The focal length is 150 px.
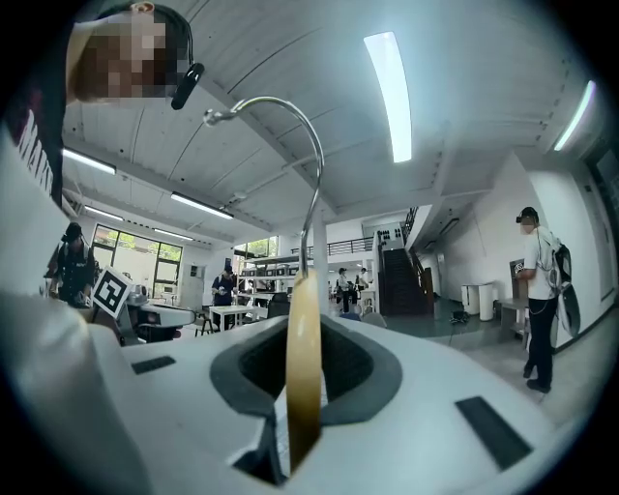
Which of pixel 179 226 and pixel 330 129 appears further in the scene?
pixel 179 226

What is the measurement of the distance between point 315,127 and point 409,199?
6.835ft

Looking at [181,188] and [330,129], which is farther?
[181,188]

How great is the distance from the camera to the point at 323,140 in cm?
148.5

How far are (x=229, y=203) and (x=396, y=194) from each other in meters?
3.26

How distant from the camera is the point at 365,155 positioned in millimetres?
1665

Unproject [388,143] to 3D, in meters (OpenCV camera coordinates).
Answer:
(0.959, -1.243, 1.440)

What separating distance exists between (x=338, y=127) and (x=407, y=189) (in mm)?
1774

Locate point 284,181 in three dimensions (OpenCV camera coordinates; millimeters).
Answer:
(-395, -1024, 2201)

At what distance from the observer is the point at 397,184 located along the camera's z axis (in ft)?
7.12

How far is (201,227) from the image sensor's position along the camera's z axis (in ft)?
12.55

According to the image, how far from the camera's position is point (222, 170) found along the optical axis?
1.85 m

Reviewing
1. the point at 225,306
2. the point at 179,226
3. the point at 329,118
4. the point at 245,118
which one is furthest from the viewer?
the point at 179,226

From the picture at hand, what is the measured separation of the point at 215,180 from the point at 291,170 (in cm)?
135.1

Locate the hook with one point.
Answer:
(320, 162)

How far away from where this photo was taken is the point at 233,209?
9.758 ft

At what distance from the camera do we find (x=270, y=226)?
3878 mm

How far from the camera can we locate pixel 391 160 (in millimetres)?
1690
